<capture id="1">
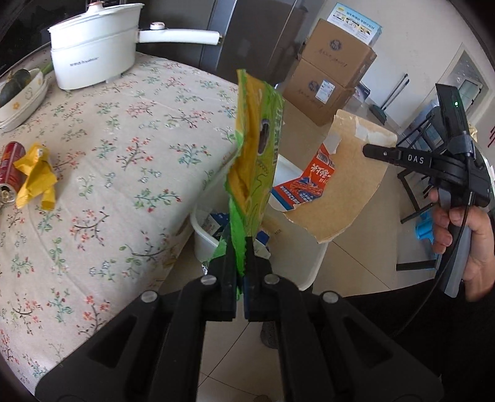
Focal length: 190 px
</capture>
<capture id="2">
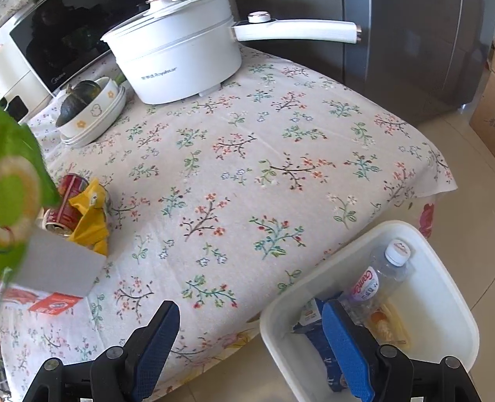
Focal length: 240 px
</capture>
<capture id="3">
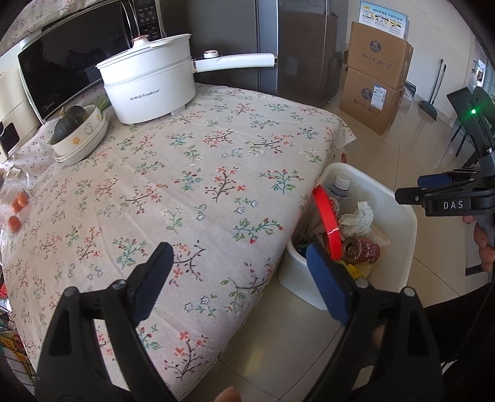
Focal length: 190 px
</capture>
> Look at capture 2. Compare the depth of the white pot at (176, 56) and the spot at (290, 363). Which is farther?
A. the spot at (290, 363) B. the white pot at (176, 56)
B
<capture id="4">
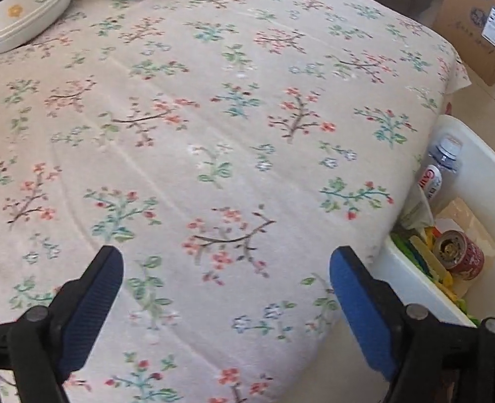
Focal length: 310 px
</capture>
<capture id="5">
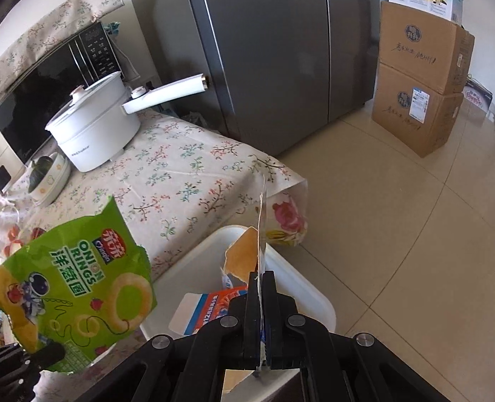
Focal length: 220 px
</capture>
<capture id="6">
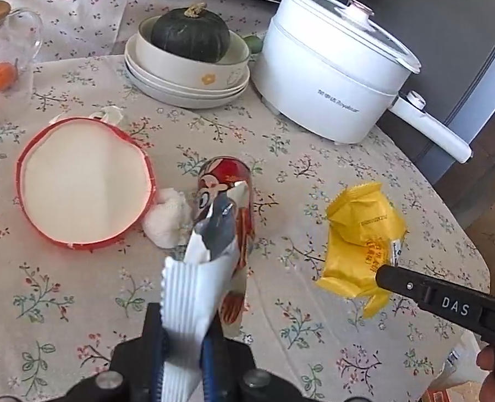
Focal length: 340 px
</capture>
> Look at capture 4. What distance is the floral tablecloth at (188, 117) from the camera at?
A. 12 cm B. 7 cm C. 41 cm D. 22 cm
D
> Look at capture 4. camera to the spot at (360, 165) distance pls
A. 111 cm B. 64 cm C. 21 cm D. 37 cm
C
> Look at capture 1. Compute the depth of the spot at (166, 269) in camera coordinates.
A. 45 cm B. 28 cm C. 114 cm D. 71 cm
B
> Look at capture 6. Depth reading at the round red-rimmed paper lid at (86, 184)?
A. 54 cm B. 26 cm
B
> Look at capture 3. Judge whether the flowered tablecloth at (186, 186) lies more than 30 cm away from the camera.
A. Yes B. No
B
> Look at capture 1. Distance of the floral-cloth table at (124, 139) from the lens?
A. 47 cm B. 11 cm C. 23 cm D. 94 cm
C
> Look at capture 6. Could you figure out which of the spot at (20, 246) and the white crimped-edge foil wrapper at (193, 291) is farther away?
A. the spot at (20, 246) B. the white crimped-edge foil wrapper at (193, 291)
A
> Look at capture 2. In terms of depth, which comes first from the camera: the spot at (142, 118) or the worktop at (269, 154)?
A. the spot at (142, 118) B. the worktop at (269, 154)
B
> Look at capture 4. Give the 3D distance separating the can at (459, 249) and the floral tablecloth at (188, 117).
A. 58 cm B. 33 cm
B
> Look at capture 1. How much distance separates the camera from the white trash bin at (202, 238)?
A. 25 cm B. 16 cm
A
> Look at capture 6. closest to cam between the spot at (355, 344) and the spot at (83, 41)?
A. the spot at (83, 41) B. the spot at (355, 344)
B
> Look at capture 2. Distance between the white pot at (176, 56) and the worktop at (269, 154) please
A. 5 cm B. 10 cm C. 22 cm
C
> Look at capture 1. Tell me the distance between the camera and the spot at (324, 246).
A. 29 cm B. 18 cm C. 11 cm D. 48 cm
A
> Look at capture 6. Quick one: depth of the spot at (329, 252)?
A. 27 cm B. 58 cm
A
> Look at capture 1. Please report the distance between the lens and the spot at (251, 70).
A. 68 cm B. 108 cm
A
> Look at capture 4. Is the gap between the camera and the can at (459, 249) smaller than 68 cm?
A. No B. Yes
B
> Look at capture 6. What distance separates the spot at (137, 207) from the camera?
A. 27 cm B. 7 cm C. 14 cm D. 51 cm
A
